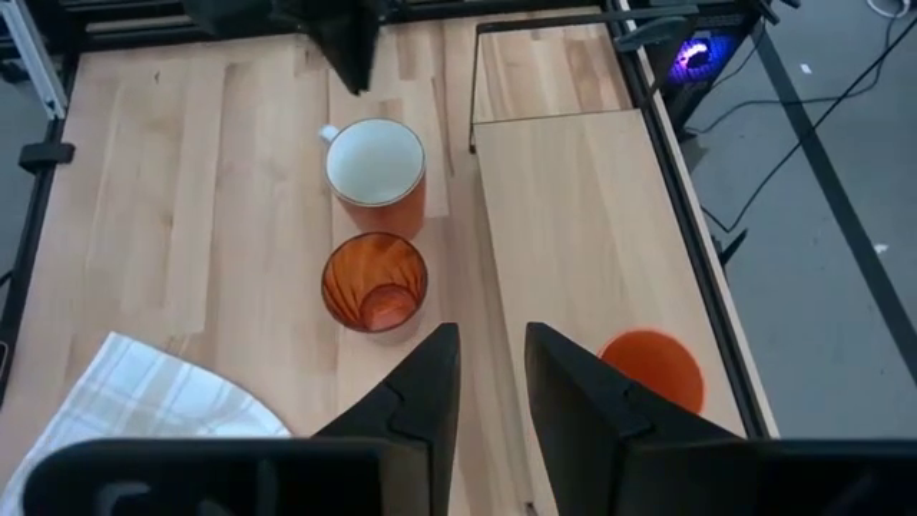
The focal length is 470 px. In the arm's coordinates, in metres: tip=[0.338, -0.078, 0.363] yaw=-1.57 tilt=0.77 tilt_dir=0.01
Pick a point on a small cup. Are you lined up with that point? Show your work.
Small cup: at (652, 369)
Going straight down, the gripper lands at: (469, 435)
Error right in the image ≈ 0.146 m
Error up in the image ≈ 0.044 m
Image right, in the arm's axes = (cos(yaw), sin(yaw)) = (cos(-1.57), sin(-1.57)) = (0.001, -1.000)
Image up, in the arm's axes = (-sin(yaw), cos(yaw)) = (1.000, 0.001)
Move = error right × image right + error up × image up = 0.146 × (0.001, -1.000) + 0.044 × (1.000, 0.001) = (0.044, -0.146) m
Target = tip + move = (0.338, -0.078) + (0.044, -0.146) = (0.382, -0.224) m
Distance to move = √(0.044² + (-0.146)²) = 0.152 m
Lined up (within 0.02 m)? 0.152 ≥ 0.02, so no
